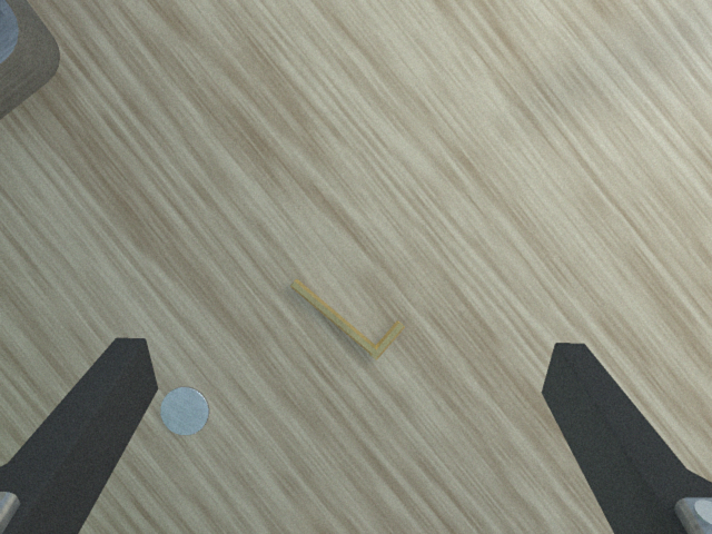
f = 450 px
3D dist the hex key at (346, 325) to the coin at (185, 411) ... 9.7 centimetres
the hex key at (346, 325) distance from lens ... 22.9 centimetres
depth at the surface at (226, 106) ... 23.1 centimetres
the coin at (185, 411) z distance from camera ... 23.6 centimetres
camera depth of the surface at (136, 441) ... 24.0 centimetres
the surface at (643, 295) distance from viewpoint ... 22.8 centimetres
